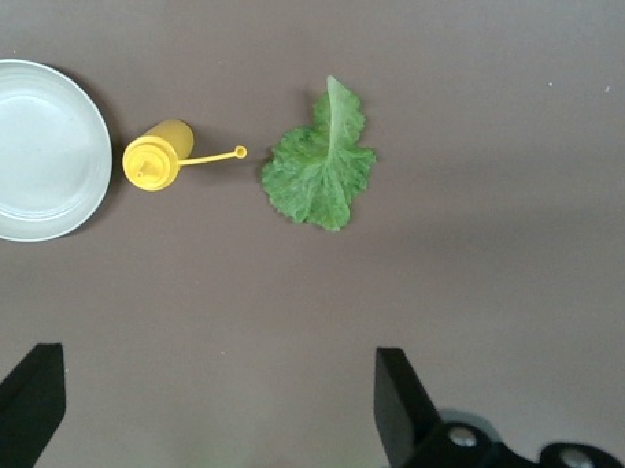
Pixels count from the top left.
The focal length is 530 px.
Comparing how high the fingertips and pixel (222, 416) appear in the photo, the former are higher.
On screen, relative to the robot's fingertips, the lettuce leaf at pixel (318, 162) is higher.
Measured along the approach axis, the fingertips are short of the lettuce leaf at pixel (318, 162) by 41 cm.
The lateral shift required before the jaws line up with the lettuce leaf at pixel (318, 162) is 8 cm to the right.
